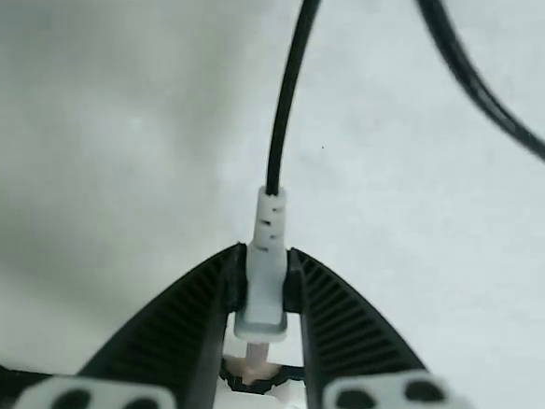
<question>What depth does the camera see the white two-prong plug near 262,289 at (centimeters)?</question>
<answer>12.5</answer>
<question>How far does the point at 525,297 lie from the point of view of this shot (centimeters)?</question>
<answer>19.0</answer>
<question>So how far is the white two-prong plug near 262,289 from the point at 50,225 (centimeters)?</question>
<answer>11.1</answer>
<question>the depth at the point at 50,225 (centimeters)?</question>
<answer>18.4</answer>
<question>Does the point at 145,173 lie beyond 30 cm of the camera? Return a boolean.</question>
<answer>False</answer>
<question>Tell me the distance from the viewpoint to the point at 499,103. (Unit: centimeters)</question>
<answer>13.1</answer>
